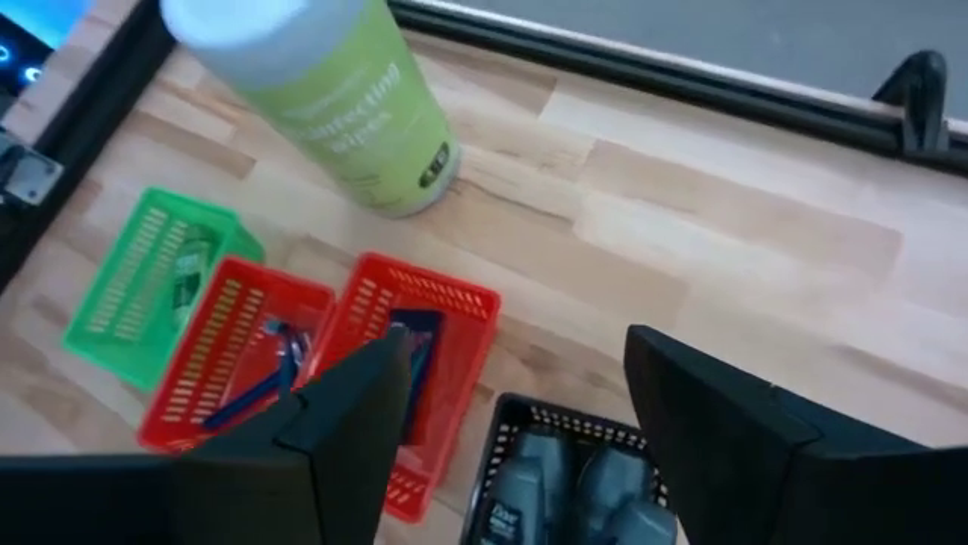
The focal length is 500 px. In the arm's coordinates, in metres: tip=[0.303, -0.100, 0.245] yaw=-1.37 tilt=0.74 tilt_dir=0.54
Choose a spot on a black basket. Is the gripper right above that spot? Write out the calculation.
Black basket: pixel (593, 432)
Where the gripper would land: (604, 412)
Error right in the image ≈ -0.006 m
Error up in the image ≈ -0.013 m
Image right, in the arm's axes = (cos(yaw), sin(yaw)) = (cos(-1.37), sin(-1.37)) = (0.199, -0.980)
Image up, in the arm's axes = (-sin(yaw), cos(yaw)) = (0.980, 0.199)
Move = error right · image right + error up · image up = -0.006 · (0.199, -0.980) + (-0.013) · (0.980, 0.199) = (-0.014, 0.003) m
Goal = tip + move = (0.303, -0.100) + (-0.014, 0.003) = (0.289, -0.097) m
Length of the move = √((-0.014)² + 0.003²) = 0.014 m
Lined up (within 0.02 m)? 0.014 < 0.02, so yes
